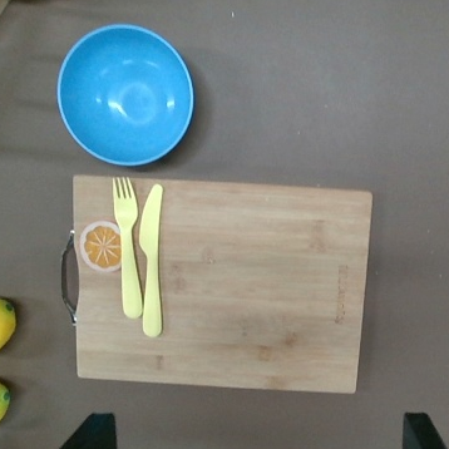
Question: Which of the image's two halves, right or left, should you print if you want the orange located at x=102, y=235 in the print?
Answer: left

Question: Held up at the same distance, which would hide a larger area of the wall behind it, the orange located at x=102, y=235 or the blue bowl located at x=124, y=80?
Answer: the blue bowl

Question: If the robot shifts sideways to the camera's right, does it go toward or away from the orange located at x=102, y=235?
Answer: away from

